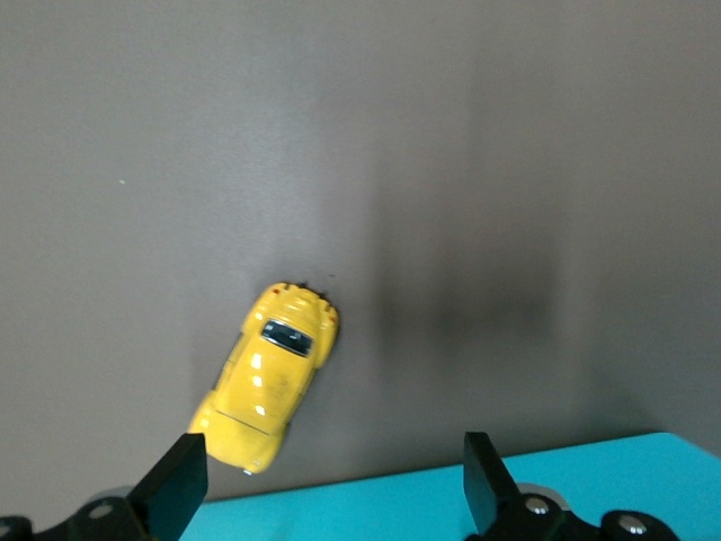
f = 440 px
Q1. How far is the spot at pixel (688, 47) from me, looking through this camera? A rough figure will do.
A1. 23 cm

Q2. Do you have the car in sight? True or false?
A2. True

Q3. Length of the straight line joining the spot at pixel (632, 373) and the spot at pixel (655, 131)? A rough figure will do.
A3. 14 cm

